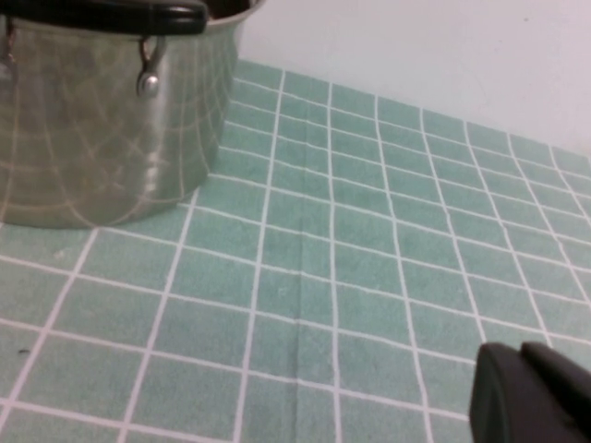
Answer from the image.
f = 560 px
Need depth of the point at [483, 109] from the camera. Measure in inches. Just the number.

23.1

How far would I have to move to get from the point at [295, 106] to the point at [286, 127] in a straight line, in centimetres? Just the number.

4.3

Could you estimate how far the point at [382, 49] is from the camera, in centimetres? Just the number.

54.8

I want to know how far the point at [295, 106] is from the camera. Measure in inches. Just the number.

20.1

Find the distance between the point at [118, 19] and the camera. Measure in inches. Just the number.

7.6

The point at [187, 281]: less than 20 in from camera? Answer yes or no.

yes

